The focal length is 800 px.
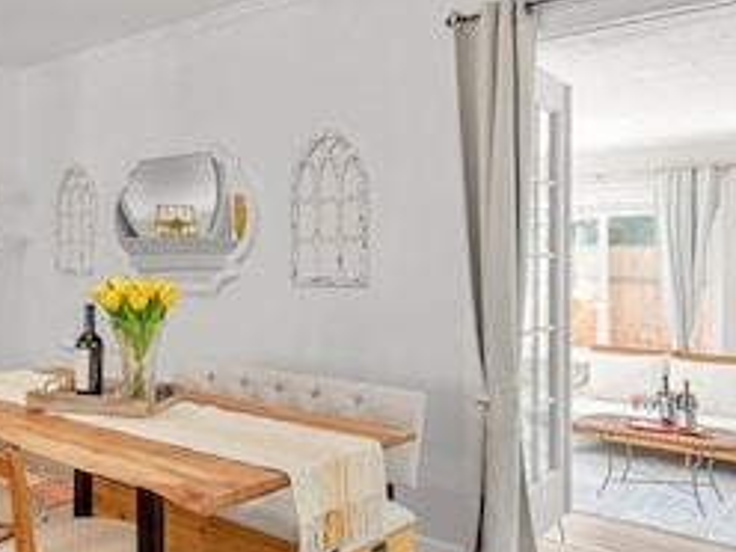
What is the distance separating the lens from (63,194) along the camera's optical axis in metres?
4.97

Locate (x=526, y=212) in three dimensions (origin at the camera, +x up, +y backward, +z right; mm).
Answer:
(245, -3240, 564)

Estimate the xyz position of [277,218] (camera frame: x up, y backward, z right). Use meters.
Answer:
(0.29, -3.95, -0.48)

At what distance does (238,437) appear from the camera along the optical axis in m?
2.17

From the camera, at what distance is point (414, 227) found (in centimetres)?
352

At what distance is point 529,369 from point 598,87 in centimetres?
232

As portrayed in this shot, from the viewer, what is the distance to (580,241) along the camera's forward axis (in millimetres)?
7989

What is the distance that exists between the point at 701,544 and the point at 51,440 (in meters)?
3.24

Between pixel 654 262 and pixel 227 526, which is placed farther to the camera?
pixel 654 262

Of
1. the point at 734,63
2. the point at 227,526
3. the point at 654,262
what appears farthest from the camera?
the point at 654,262

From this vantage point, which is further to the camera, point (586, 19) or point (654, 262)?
point (654, 262)

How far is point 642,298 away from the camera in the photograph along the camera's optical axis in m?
7.62

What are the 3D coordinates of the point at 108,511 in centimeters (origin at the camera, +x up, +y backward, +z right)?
(-96, -313, -107)

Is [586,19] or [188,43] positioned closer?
[586,19]

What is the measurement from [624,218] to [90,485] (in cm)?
588

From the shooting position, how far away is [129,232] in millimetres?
4568

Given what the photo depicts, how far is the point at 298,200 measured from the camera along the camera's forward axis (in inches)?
152

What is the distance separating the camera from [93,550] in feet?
6.73

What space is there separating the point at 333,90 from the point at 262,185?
0.61 m

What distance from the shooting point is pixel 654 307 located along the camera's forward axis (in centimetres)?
756

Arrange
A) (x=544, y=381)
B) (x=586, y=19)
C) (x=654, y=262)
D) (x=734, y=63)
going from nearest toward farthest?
(x=586, y=19) < (x=544, y=381) < (x=734, y=63) < (x=654, y=262)

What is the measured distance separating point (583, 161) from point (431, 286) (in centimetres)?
456

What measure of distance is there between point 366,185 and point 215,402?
1.40 m
